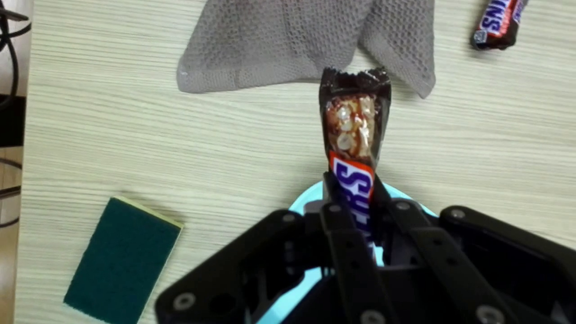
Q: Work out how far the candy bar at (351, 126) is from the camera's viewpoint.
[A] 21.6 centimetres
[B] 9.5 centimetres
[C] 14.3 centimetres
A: C
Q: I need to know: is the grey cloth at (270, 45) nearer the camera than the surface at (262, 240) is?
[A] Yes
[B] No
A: B
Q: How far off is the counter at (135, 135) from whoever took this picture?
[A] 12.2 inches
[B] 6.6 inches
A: A
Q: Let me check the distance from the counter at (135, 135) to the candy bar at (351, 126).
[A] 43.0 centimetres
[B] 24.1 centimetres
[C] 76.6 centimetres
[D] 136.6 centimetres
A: B
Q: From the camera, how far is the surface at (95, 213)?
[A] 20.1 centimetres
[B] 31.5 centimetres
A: B
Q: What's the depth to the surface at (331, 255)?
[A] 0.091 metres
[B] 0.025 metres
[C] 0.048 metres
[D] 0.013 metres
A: A
